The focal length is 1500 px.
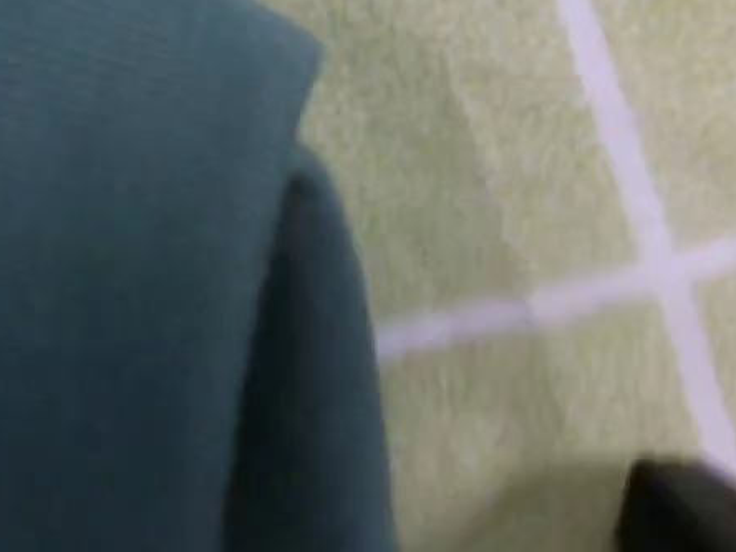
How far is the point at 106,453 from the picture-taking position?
4.30 inches

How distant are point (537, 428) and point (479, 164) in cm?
2.4

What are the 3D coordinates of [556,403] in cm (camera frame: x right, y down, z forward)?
(1.6, 1.1, 13.7)

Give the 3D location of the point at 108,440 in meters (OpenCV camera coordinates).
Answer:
(-0.019, 0.012, 0.109)

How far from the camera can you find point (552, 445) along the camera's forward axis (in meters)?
0.138

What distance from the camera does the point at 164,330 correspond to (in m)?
0.109

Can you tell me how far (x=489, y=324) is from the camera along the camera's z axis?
136mm

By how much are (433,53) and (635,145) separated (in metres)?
0.019

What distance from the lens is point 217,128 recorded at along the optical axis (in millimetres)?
110

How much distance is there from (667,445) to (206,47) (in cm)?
5.6

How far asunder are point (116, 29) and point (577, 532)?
63 millimetres

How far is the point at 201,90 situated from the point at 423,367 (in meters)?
0.038

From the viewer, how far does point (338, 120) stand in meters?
0.132

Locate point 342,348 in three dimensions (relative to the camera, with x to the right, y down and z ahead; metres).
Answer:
(-0.002, 0.006, 0.123)

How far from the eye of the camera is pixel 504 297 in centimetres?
13.5

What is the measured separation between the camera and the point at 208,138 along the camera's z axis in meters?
0.110

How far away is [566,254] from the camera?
0.134 meters

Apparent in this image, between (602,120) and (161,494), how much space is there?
0.051 meters
